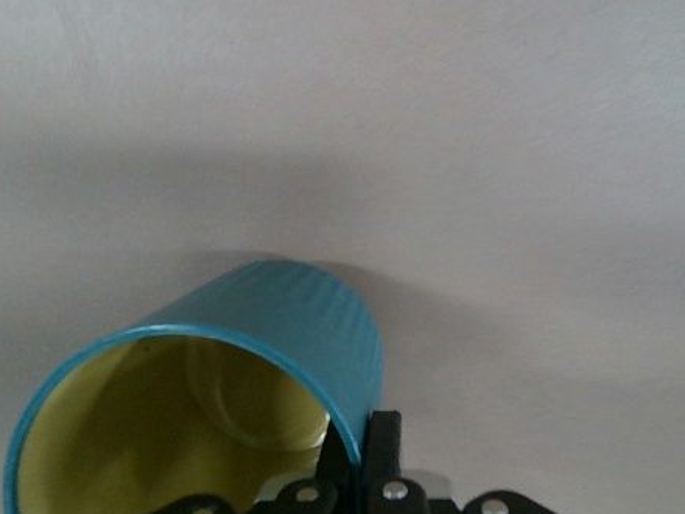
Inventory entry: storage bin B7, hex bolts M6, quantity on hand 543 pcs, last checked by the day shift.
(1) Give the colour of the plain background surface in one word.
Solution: Grey
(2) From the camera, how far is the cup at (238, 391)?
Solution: around 0.223 metres
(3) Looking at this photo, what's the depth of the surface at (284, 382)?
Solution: around 0.223 metres
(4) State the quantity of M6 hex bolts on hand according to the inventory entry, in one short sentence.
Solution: There are 543 pcs of M6 hex bolts on hand.
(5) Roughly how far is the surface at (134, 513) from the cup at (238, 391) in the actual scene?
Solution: around 0.058 metres
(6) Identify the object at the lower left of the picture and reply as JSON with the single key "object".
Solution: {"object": "cup"}
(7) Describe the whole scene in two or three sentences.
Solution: A cup, blue on the outside and yellow on the inside, lies tilted with its open end towards the camera. Black gripper fingers with metal screws hold its rim at the bottom of the picture. The background is a plain, pale greyish surface with soft shadows.
